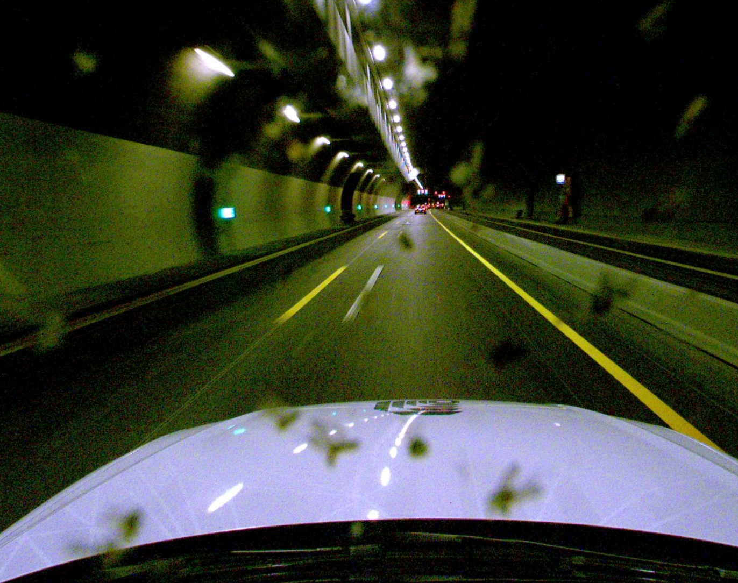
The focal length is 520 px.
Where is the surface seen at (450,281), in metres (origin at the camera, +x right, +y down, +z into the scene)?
(1.65, -0.20, 10.34)

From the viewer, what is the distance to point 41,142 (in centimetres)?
907

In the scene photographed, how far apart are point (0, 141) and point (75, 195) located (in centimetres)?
207

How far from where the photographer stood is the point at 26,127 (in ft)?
28.3

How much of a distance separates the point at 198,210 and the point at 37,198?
21.7ft

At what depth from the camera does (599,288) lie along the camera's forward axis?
801 centimetres

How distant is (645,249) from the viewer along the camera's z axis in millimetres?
15980

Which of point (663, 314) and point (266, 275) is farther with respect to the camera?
point (266, 275)

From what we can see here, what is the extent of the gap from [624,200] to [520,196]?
2705 cm

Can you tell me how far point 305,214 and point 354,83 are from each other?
16.6 metres

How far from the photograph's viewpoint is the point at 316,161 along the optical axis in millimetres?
29121

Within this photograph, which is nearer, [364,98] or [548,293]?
[548,293]

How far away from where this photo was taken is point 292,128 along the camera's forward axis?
21.3 metres

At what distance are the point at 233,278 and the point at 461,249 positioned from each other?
838 cm

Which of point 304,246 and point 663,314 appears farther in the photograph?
point 304,246

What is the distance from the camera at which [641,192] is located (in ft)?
74.3

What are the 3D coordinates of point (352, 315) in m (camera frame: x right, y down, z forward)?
(-0.20, 0.30, 7.43)

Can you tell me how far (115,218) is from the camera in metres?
11.7

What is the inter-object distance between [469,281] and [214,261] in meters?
7.68

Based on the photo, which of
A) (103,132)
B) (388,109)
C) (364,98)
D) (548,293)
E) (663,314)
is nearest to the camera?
(663,314)

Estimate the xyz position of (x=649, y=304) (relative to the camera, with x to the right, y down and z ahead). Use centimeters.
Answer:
(350, 17, 635)

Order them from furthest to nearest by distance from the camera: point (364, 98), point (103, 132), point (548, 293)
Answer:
point (364, 98), point (103, 132), point (548, 293)

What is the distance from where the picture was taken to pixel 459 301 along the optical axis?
8.13 metres
